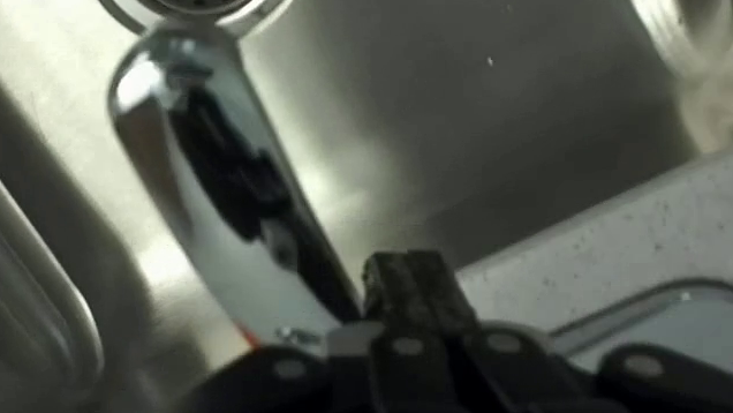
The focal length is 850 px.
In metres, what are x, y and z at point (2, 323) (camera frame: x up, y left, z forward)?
(-0.064, 0.198, 0.440)

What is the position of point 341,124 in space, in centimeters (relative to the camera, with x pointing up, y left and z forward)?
(4.4, 1.4, 45.5)

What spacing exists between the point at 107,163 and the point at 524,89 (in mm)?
225

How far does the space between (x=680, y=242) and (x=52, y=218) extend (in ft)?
1.029

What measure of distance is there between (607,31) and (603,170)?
8.4 centimetres

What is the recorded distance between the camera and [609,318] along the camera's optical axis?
0.324 metres

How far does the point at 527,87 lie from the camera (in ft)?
1.457

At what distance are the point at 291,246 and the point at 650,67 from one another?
0.298 meters

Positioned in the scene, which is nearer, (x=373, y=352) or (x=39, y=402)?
(x=373, y=352)

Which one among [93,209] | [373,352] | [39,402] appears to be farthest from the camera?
[93,209]

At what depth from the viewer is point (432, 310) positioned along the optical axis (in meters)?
0.144

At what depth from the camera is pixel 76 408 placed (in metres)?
0.422

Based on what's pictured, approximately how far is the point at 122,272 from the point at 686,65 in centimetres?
30.9

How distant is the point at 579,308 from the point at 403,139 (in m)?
0.160

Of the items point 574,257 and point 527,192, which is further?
point 527,192

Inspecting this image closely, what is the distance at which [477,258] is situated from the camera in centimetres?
33.2

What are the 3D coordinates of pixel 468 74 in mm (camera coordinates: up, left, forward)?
(68, -51, 446)

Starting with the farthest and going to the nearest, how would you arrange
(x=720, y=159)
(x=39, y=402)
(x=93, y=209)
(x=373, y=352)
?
(x=93, y=209) → (x=39, y=402) → (x=720, y=159) → (x=373, y=352)

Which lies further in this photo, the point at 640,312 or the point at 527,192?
the point at 527,192

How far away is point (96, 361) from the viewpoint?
0.456 m

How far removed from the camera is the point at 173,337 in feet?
1.549

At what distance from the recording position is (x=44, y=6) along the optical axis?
16.84 inches

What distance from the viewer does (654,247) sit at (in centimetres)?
31.9
